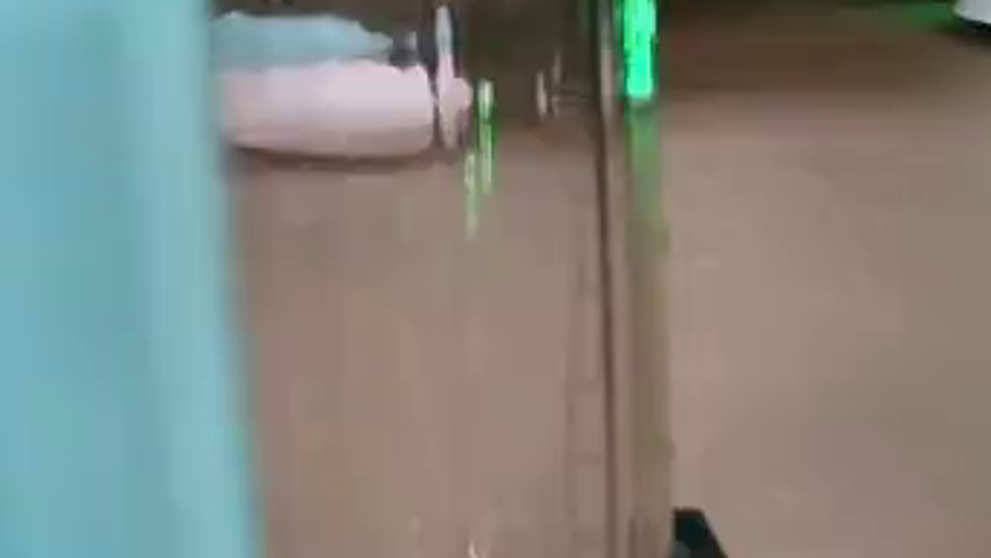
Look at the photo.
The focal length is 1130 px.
Compute the up-down displacement of the jar at pixel [423, 177] from the gripper's pointing axis in the tool frame.
a. 5.5 cm up
b. 5.5 cm down
Answer: a.
Is the jar at pixel [423, 177] right of the gripper or left of it?
a. right
b. left
Answer: a.
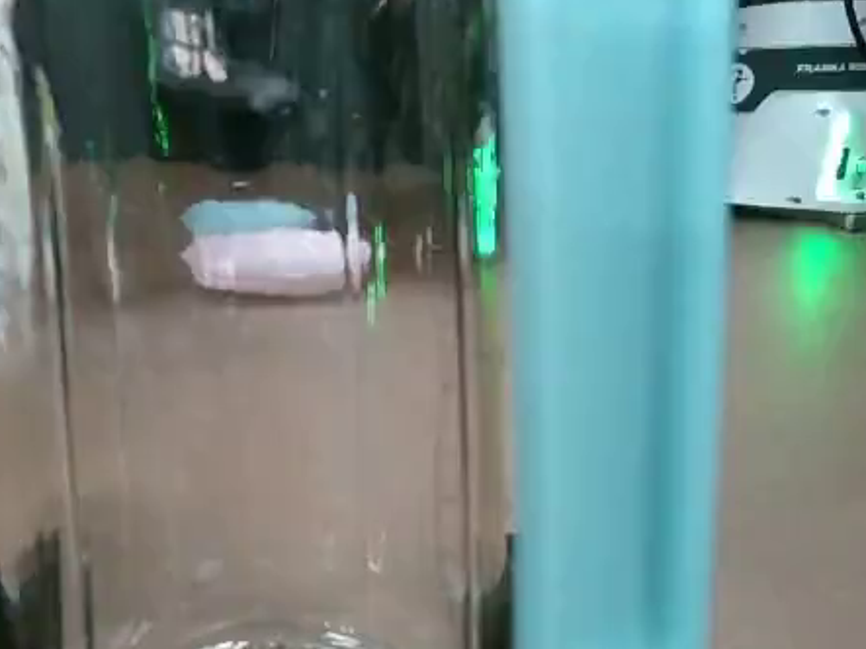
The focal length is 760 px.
Compute the up-down displacement of the jar at pixel [259, 311] from the gripper's pointing axis in the tool frame.
a. 5.5 cm down
b. 5.5 cm up
Answer: b.
